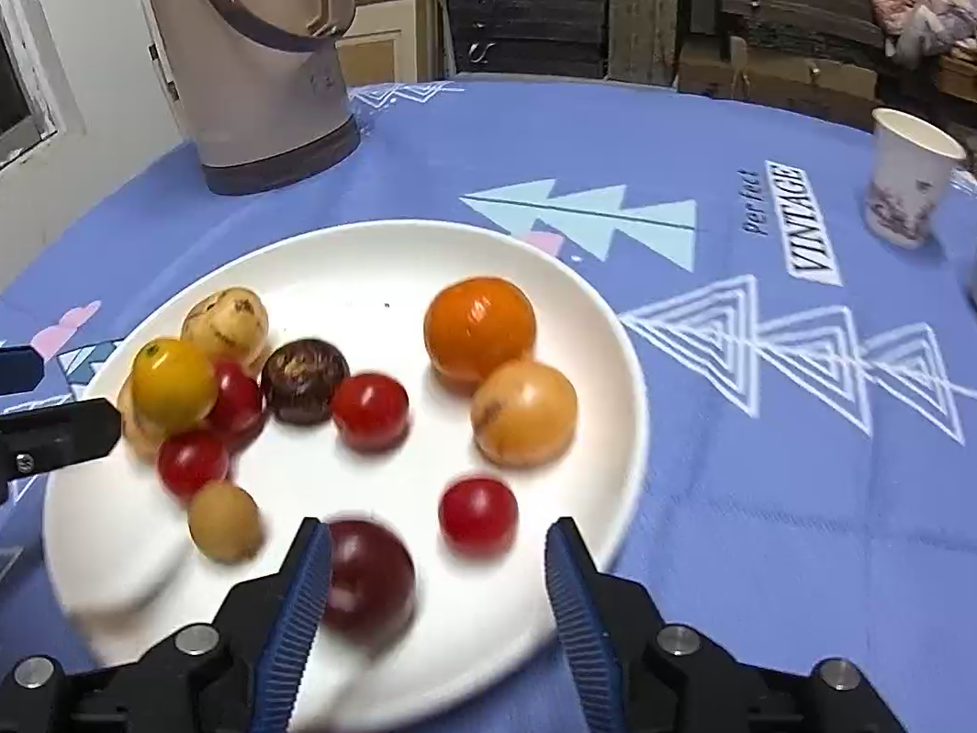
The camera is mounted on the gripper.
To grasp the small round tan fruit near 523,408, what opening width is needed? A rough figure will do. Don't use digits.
Four centimetres.
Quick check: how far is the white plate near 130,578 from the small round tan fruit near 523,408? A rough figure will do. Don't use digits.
Seventeen centimetres.
